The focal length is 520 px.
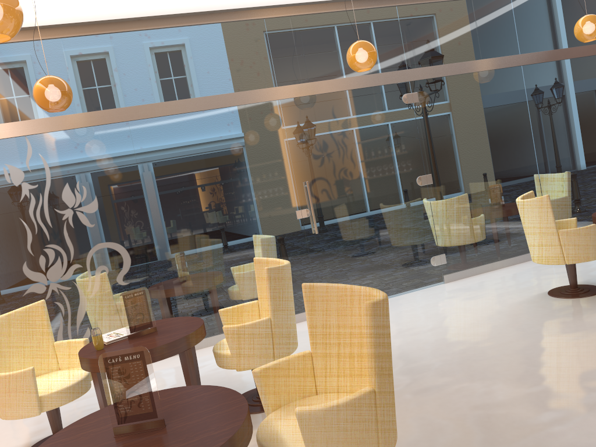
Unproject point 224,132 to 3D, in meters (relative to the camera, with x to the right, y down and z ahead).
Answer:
(-0.79, -0.99, 5.59)

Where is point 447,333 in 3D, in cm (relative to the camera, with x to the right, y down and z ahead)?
(132, 97, 455)

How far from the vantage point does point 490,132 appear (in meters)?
6.53

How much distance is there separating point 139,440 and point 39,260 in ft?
12.2

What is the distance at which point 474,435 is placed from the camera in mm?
2816

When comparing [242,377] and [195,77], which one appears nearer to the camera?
[242,377]

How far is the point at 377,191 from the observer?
6101 mm

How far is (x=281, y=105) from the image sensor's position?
5.76 metres

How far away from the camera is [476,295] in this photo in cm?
555

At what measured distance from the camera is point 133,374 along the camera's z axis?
2.03 meters

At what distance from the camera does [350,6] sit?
596 cm

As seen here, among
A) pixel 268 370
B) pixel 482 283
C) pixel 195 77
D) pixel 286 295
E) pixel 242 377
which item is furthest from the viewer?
pixel 482 283

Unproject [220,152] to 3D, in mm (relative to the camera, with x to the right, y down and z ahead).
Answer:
(-833, -770, 5577)

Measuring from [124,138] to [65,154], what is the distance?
1.94 ft

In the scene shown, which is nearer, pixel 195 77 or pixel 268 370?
pixel 268 370

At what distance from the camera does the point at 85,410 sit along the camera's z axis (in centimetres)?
435

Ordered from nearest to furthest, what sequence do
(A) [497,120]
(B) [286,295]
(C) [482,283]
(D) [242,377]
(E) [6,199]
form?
(B) [286,295] < (D) [242,377] < (E) [6,199] < (C) [482,283] < (A) [497,120]

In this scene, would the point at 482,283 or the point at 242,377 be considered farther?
the point at 482,283

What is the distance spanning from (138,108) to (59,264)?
176cm

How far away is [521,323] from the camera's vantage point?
4439 millimetres

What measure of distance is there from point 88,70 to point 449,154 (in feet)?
13.8

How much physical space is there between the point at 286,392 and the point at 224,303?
3.12 metres

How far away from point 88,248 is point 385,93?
374cm
